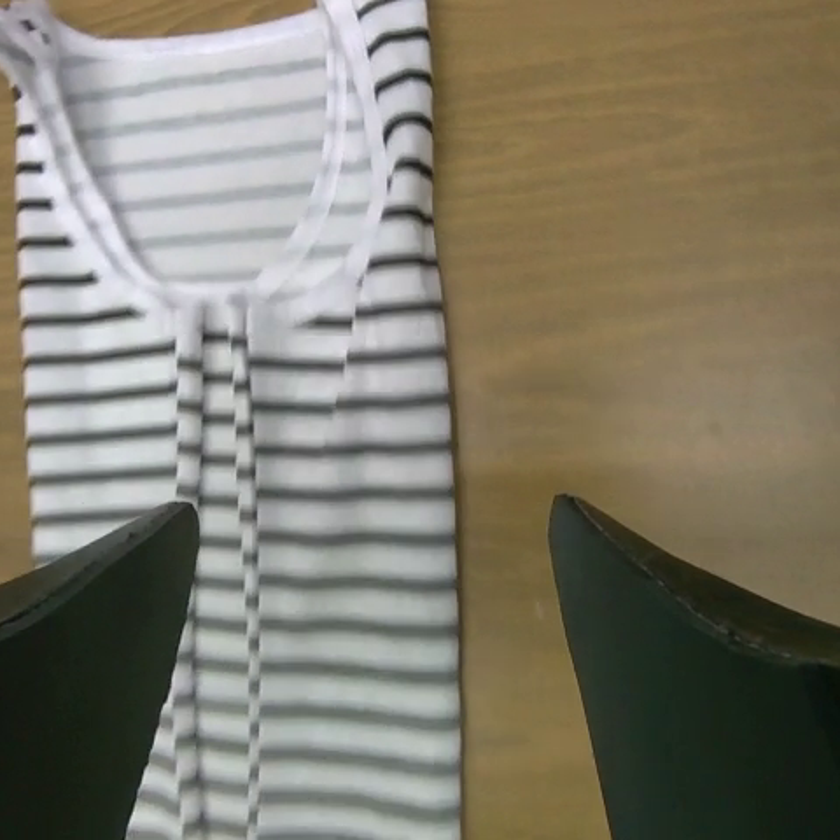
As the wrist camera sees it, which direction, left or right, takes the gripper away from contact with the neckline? right
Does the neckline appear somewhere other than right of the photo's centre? yes
